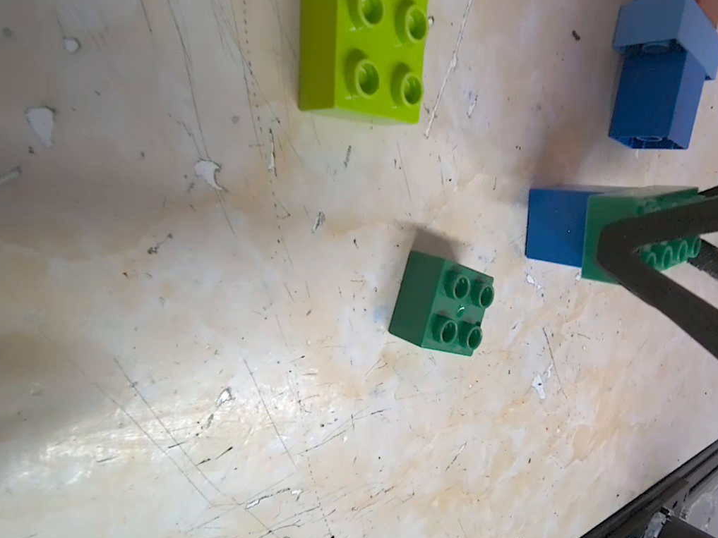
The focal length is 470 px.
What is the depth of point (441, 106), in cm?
17.5
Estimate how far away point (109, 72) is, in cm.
10.7
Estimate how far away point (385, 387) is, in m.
0.190
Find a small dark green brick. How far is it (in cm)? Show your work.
Position in the image: (445, 297)
Edge pixels: (430, 348), (455, 263)
Apparent size = sqrt((455 - 430)**2 + (348 - 263)**2) = 89 px
Physical size ~ 3.0 cm
Depth = focal length * physical size / apparent size = 470 * 3.0 / 89 = 15.8 cm
